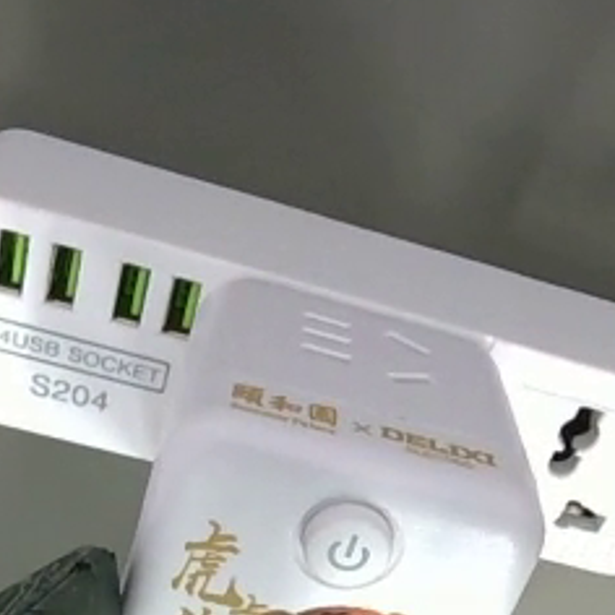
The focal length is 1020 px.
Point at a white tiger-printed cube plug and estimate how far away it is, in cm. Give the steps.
Pixel: (337, 548)
Edges: (148, 484), (524, 582)
Span in the image = sqrt((524 - 148)^2 + (582 - 484)^2) = 389 px
Actual span: about 5.7 cm
Distance = focal length * actual span / span in the image = 1020 * 5.7 / 389 = 14.9 cm
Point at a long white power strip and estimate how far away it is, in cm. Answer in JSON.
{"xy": [76, 256], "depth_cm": 18.9}
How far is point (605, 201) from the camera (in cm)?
20.8
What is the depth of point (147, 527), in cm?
14.8
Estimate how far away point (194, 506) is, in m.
0.14
